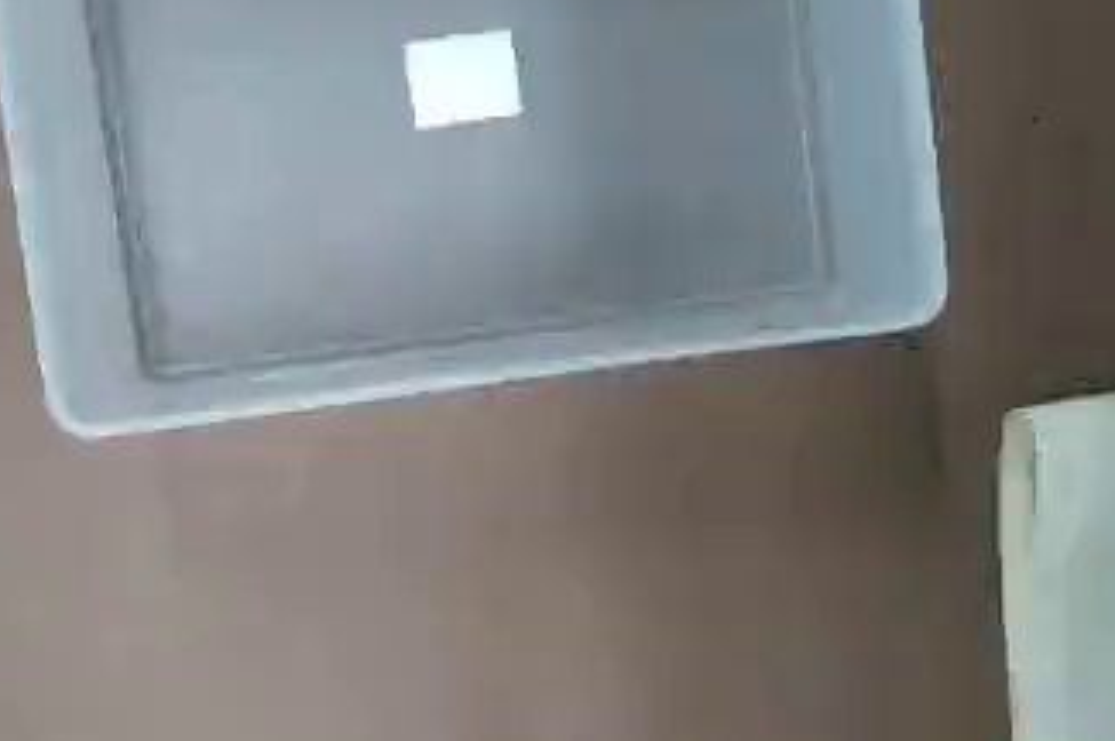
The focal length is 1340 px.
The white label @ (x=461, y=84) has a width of 4.5 centimeters.
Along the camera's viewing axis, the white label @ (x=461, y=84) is 56.6 centimeters out.
